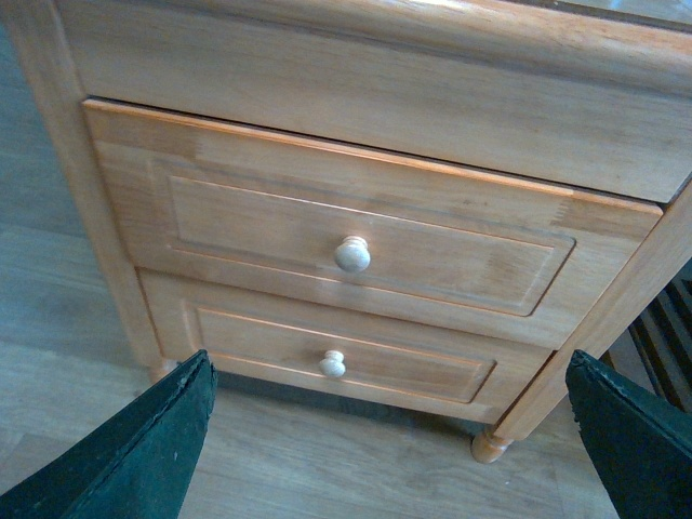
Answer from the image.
In which lateral direction, left or right, does the drawer at (270,337) sit relative to the gripper?
1) left
2) right
1) left
how far ahead of the gripper tips is the drawer at (270,337) along its axis
1) 238 mm
2) 113 mm
1) 238 mm
